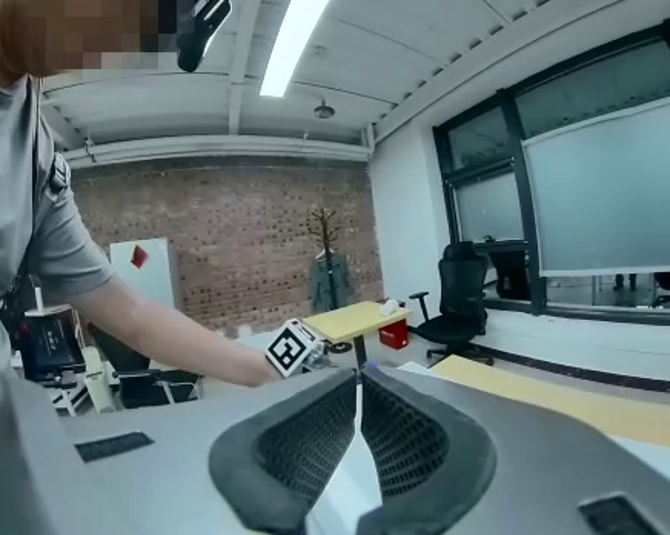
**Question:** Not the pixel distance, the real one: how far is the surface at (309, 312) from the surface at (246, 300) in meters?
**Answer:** About 0.82 m

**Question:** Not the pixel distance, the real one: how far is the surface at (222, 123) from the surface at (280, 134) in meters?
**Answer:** About 0.78 m

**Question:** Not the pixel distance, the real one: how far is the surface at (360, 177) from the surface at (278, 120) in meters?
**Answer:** About 1.40 m

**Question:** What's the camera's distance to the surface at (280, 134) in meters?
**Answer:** About 2.87 m

